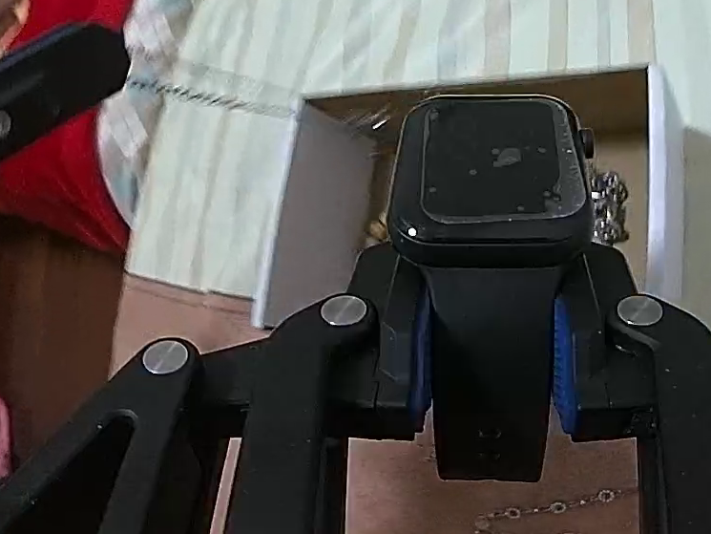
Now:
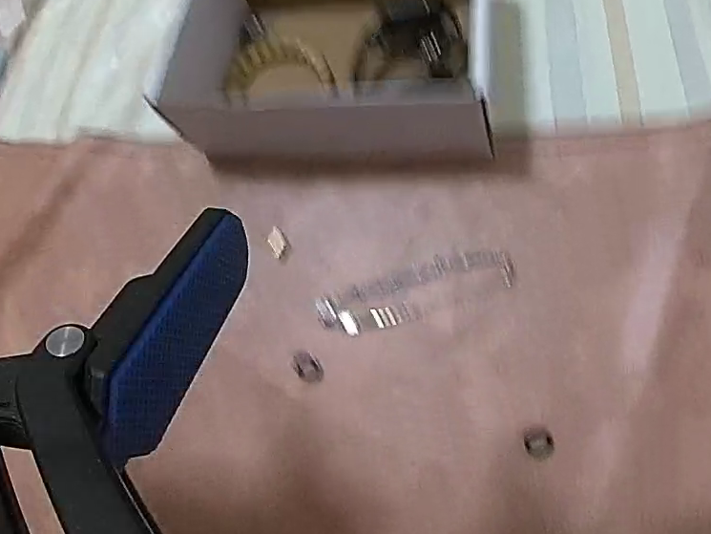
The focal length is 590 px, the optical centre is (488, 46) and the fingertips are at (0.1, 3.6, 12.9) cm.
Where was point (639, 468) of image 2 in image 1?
out of view
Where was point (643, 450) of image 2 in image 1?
out of view
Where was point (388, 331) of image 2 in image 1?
out of view
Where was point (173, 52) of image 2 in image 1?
[273, 258]
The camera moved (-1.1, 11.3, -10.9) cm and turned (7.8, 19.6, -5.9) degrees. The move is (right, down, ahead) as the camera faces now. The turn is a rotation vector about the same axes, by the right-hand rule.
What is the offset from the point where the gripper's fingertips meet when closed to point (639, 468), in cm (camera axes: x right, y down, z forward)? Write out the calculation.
Same point in image 1: out of view, so can't triangulate
Depth by eye ≈ 21.8 cm
Right of the camera ≈ 7.1 cm
Down from the camera ≈ 19.8 cm
Offset = (right, down, depth) − fingertips = (7.1, 19.8, 21.8) − (0.1, 3.6, 12.9) = (7.0, 16.2, 8.9) cm
Is that point where the fingertips would close? no
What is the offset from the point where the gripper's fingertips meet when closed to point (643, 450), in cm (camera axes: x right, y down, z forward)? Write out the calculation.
Same point in image 1: out of view, so can't triangulate
Depth by eye ≈ 22.3 cm
Right of the camera ≈ 7.3 cm
Down from the camera ≈ 19.0 cm
Offset = (right, down, depth) − fingertips = (7.3, 19.0, 22.3) − (0.1, 3.6, 12.9) = (7.2, 15.4, 9.4) cm
Is that point where the fingertips would close? no
